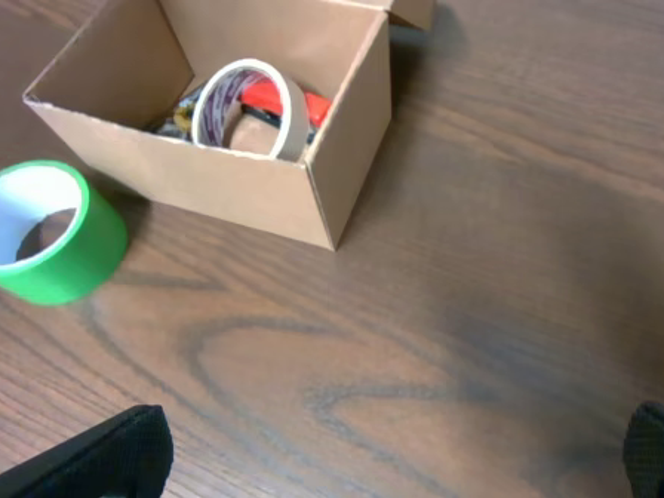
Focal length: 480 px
Q1. Measuring the gap starting at the green tape roll and ending at the gripper, which direction would the ruler point, from the camera's view, left or right?
A1. Right.

Q2. If the arm jogs its gripper a bit to the right in the camera image, does that move it away from or toward the green tape roll?
A2. Away from.

